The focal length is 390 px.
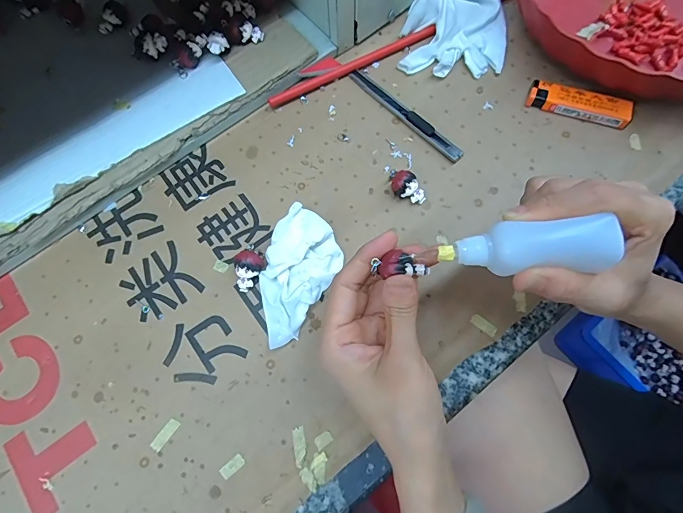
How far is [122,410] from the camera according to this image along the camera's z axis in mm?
263

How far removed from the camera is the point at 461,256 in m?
0.210

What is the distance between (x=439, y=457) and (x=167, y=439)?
0.571 ft

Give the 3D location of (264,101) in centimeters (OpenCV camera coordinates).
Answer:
(-6.6, -13.2, 33.2)

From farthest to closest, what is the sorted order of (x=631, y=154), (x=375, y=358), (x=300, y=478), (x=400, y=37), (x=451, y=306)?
(x=400, y=37) > (x=631, y=154) > (x=451, y=306) > (x=300, y=478) > (x=375, y=358)

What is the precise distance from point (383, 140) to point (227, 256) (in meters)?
0.159

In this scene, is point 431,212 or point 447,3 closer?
point 431,212

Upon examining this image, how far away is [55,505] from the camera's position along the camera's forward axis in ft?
0.806

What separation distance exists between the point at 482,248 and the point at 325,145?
17.4 cm

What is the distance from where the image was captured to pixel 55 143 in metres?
0.313

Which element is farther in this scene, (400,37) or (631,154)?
(400,37)

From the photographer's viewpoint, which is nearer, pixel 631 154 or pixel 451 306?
pixel 451 306

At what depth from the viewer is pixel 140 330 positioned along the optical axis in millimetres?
280

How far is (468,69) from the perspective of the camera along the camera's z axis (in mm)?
347

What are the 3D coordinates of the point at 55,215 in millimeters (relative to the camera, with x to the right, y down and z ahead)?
(-215, -31, 293)

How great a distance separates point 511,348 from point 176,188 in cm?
28.7

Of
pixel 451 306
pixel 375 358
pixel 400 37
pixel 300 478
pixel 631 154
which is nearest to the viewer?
pixel 375 358

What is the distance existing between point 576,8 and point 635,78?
145 millimetres

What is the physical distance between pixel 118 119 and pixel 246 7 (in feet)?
0.489

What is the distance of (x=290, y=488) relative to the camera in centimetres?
24.8

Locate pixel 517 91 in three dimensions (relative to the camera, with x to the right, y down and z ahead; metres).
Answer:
(0.153, -0.144, 0.339)

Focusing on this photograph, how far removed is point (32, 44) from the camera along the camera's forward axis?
0.346m

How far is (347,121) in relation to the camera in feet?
1.101
